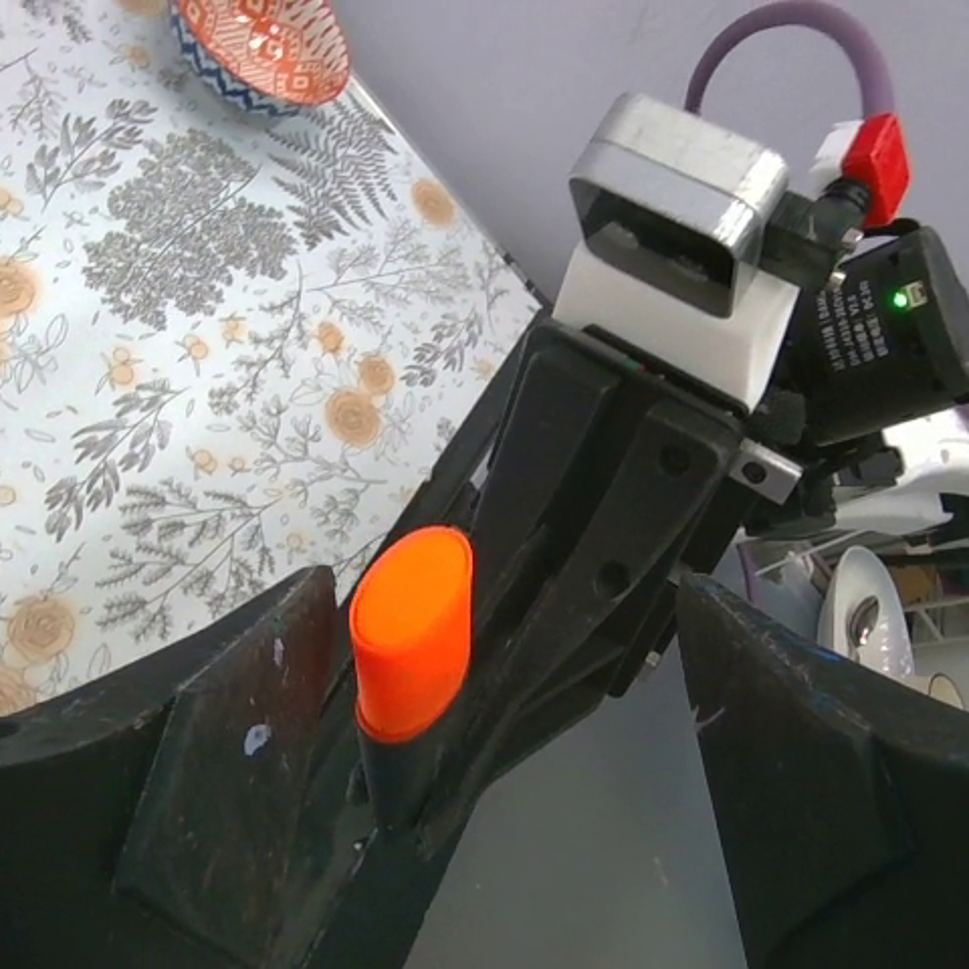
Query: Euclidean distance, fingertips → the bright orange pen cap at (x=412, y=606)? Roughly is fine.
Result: 1in
